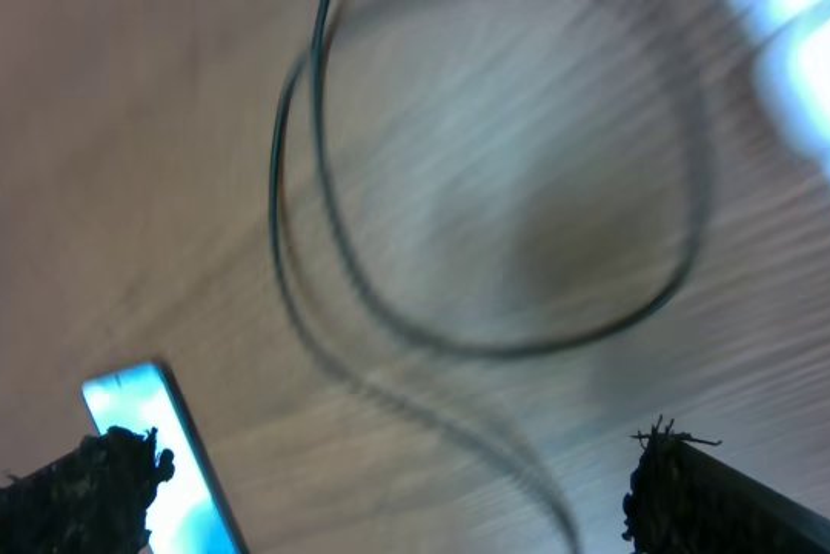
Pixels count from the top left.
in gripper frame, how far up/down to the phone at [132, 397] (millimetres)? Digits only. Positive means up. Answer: -143
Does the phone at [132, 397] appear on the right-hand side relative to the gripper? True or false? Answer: False.
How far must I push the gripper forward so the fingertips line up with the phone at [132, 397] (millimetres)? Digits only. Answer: 197
